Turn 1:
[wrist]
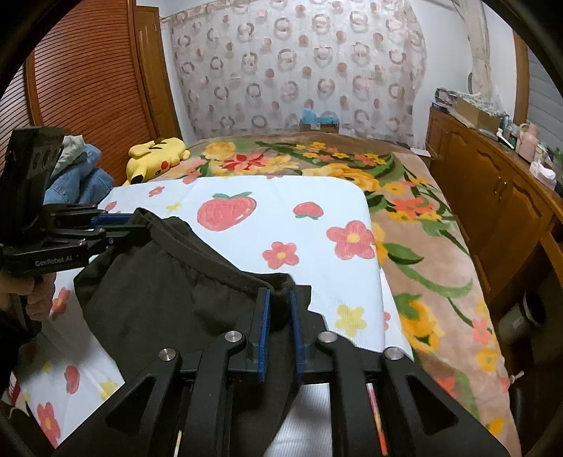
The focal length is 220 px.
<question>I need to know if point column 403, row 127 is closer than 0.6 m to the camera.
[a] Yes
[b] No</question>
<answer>[b]</answer>
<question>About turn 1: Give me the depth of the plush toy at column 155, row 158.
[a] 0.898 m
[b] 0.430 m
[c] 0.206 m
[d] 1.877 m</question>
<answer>[a]</answer>
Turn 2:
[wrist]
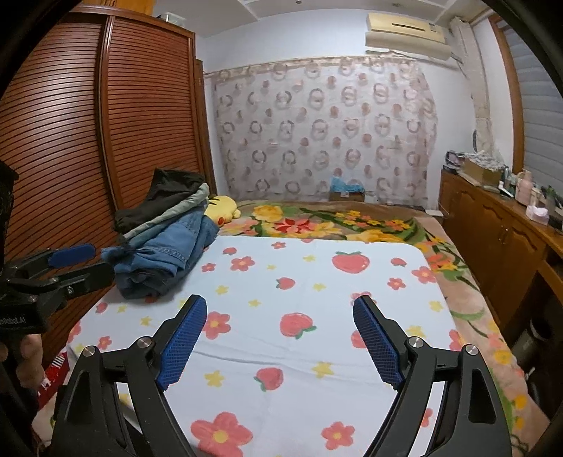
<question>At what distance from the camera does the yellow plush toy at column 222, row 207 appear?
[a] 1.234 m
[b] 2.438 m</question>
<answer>[a]</answer>
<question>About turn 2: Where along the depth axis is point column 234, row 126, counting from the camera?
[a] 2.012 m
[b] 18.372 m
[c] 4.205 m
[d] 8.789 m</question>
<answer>[a]</answer>
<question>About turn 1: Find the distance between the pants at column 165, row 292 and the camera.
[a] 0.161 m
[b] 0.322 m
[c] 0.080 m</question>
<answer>[a]</answer>
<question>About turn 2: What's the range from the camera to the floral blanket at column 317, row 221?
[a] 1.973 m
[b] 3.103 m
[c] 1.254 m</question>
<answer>[c]</answer>
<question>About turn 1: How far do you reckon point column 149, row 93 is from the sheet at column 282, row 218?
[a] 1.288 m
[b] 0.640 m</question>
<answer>[a]</answer>
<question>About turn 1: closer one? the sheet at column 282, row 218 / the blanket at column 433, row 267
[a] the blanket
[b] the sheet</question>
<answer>[b]</answer>
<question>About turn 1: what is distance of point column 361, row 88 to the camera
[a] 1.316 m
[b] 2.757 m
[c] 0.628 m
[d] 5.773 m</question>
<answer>[a]</answer>
